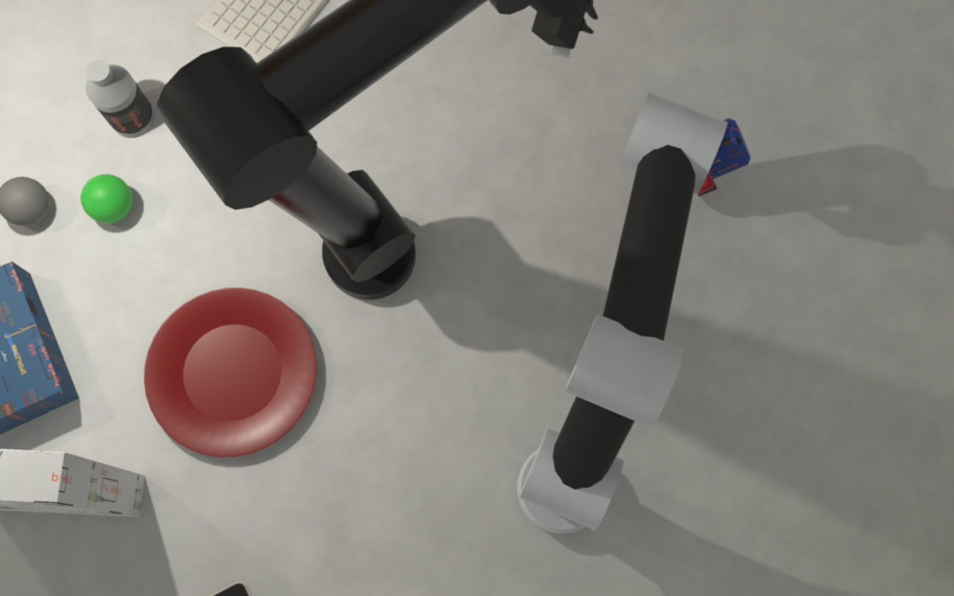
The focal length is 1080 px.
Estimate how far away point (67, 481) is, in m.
1.143
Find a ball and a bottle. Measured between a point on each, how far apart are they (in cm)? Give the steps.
Ball: at (106, 198), depth ≈ 143.2 cm
Bottle: at (119, 99), depth ≈ 141.9 cm
Gap in the image plane ≈ 13.1 cm
Depth gap = 143.2 - 141.9 = 1.3 cm
Distance = √(gap in the image plane² + depth gap²) = √(13.1² + 1.3²) = 13.2 cm
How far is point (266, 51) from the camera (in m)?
1.536
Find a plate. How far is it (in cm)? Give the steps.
Position in the image: (229, 372)
Edges: (144, 372), (315, 372)
Apparent size = 315 - 144 = 171 px
Actual size ≈ 22.6 cm
Depth = focal length · actual size / apparent size = 1080 · 22.6 / 171 = 142.7 cm
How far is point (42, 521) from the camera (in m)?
1.390
